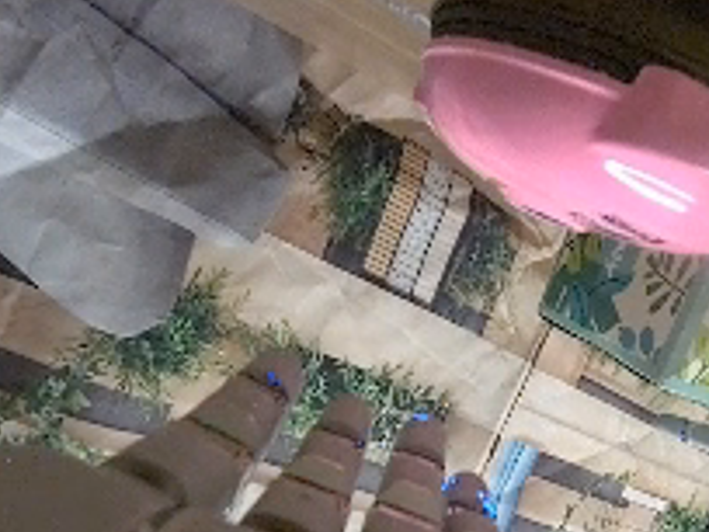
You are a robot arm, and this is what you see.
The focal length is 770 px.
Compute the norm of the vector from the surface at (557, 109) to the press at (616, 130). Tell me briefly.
1.8 centimetres

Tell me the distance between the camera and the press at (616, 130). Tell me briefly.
That's 18.5 centimetres.

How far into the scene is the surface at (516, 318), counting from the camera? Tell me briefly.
Close to 83.5 centimetres.

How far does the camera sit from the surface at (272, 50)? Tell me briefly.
Depth: 68.7 centimetres.

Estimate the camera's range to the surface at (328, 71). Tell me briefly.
I'd say 70.6 centimetres.

